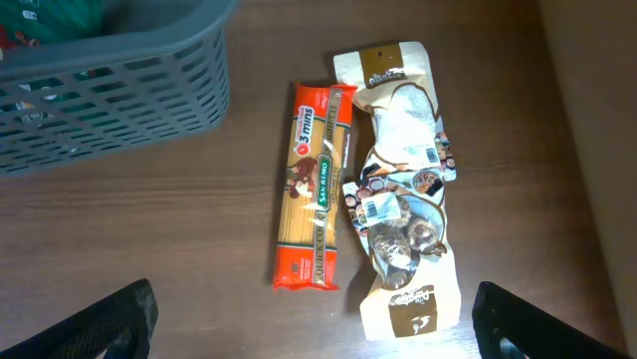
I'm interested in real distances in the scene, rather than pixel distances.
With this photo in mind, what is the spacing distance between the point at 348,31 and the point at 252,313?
46.6cm

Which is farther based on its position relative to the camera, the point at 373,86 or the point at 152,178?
the point at 373,86

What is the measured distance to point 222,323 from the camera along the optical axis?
0.434 metres

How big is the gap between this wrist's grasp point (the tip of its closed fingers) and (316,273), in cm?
33.9

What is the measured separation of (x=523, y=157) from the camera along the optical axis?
1.756ft

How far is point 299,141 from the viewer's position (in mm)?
457

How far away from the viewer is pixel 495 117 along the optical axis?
54.4 centimetres

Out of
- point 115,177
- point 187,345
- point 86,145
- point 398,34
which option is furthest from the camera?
point 398,34

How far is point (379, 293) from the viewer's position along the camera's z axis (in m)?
0.436

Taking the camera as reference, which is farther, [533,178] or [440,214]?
[533,178]

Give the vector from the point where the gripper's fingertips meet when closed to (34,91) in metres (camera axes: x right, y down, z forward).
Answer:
(-0.207, -0.099, 0.140)

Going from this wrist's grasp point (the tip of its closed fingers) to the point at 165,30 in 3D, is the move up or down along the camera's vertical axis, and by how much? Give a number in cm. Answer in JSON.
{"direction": "up", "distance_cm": 13.2}

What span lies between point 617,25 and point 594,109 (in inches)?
4.71

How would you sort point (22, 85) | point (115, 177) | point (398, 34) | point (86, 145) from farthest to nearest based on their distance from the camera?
point (398, 34) > point (115, 177) > point (86, 145) > point (22, 85)

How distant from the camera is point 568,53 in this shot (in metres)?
0.545

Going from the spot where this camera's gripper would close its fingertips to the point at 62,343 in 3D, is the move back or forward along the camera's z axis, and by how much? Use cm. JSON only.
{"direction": "back", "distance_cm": 3.3}

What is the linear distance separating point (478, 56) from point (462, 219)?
0.291 metres

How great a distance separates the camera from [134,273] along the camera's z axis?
0.433 m

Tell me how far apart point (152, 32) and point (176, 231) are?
1.006 ft

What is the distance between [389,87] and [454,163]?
15.4cm

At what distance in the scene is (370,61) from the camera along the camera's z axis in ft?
1.673

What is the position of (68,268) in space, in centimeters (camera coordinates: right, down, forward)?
(-32.8, 11.9, 42.4)

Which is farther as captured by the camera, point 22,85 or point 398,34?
point 398,34

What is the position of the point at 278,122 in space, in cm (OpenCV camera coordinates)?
(-5.7, -8.7, 49.7)

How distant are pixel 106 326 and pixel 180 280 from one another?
403 mm

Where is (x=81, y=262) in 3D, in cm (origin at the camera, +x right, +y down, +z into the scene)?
(-31.3, 11.2, 42.7)

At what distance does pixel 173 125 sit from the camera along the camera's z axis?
400 mm
